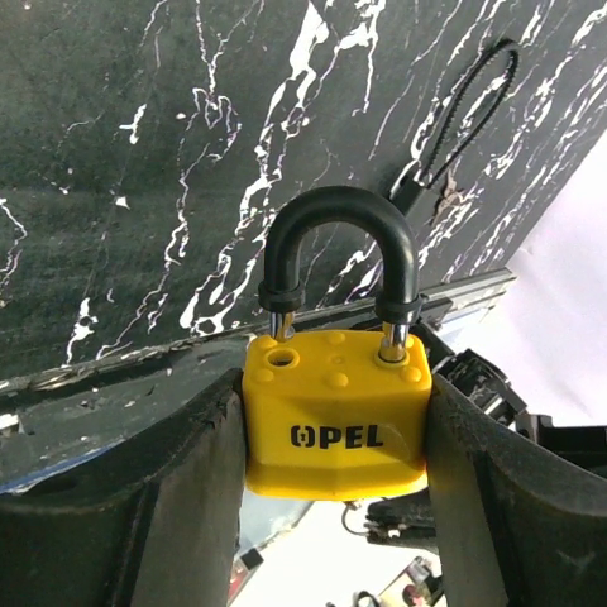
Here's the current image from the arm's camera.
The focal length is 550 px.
If fog creeps into the image from the top edge, which of the yellow padlock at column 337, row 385 or the black shackle is swallowed first?
[A] the yellow padlock
[B] the black shackle
B
If the robot must leave behind whichever item appears nearer the top of the photo, which of the black shackle or the yellow padlock does it take?
[A] the yellow padlock
[B] the black shackle
A
